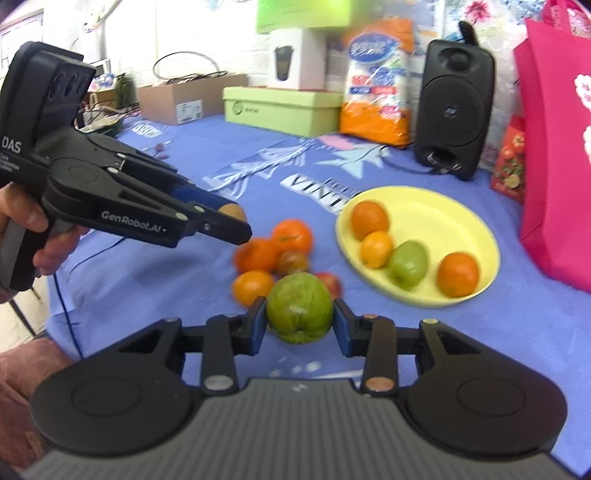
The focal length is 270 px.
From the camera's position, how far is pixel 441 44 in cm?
31.5

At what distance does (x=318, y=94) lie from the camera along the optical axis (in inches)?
18.66

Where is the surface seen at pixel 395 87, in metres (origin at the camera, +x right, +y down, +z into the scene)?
(0.187, -0.286, 0.445)

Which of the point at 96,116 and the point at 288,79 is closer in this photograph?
the point at 288,79

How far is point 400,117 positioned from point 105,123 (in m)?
0.833

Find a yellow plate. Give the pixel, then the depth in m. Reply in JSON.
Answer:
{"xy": [436, 214], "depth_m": 0.324}

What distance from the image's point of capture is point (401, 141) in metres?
0.482

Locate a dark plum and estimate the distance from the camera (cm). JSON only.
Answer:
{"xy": [293, 262], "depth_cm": 23.1}

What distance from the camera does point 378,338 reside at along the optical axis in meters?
0.079

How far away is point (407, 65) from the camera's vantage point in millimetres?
434

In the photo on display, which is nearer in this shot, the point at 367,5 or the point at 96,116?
the point at 367,5

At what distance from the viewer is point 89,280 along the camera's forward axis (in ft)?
0.758

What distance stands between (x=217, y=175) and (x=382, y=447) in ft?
1.339

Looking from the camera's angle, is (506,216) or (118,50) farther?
(118,50)

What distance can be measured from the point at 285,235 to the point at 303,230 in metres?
0.017

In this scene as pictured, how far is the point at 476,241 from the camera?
0.910 feet

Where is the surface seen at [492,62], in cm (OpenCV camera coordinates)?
(29.6, -26.7, 27.5)

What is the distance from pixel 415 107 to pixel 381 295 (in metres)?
0.444

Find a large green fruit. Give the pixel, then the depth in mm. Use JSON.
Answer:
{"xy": [300, 307], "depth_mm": 117}

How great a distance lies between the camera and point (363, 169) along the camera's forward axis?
16.45 inches
